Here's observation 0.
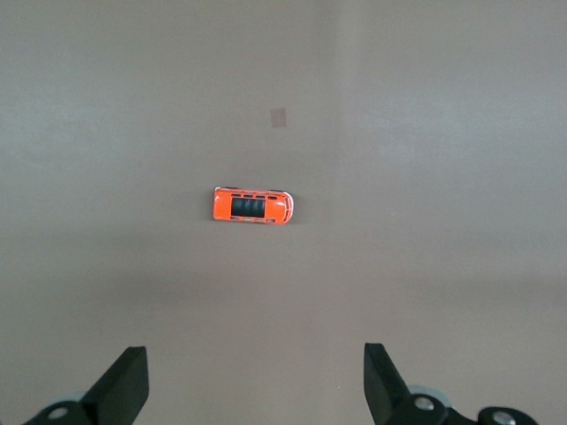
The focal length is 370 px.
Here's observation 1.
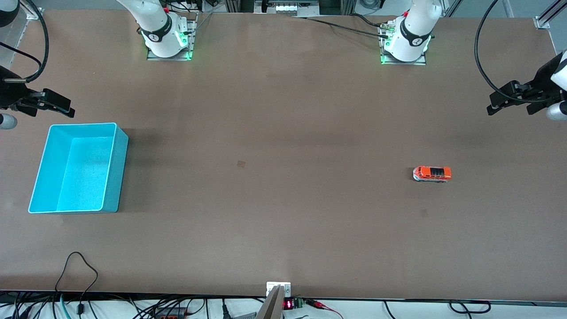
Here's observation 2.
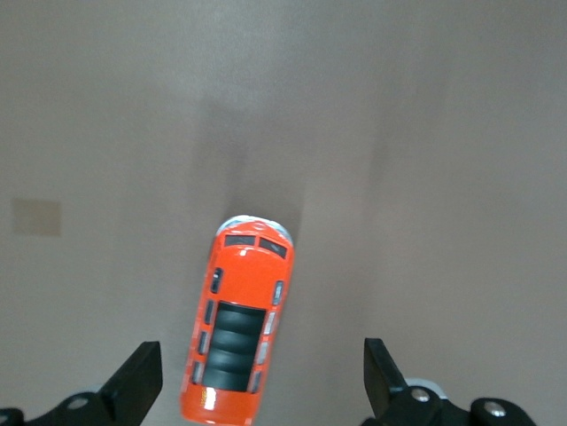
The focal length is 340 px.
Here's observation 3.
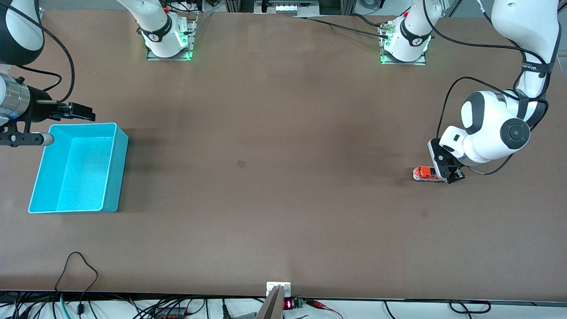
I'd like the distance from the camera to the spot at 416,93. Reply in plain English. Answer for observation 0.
Looks like 23.0 inches.
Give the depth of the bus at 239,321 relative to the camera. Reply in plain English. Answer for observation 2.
I'd say 7.4 inches.
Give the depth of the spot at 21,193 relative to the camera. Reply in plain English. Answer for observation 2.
Estimated at 8.5 inches.
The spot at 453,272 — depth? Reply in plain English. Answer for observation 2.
Maybe 9.9 inches.
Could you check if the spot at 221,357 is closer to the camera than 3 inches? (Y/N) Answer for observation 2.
N
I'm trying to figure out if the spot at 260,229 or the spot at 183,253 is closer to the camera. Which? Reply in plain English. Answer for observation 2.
The spot at 260,229 is closer to the camera.
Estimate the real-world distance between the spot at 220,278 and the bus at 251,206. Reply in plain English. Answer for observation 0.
I get 5.9 inches.
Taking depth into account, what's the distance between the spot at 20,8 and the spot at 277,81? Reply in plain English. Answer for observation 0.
They're about 16.0 inches apart.
